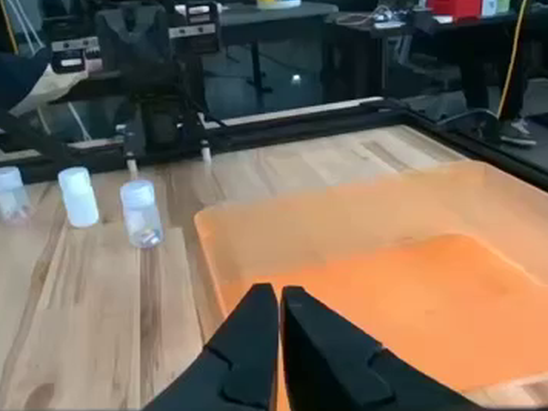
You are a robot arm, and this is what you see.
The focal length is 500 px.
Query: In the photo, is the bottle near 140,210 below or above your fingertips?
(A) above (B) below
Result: A
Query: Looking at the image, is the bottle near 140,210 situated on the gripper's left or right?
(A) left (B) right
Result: A
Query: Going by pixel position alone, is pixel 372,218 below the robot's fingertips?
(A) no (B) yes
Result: A
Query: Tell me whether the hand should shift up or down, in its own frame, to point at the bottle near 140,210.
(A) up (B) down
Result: B
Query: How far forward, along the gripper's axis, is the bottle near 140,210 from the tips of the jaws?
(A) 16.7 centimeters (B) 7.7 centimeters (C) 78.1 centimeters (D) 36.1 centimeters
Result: D
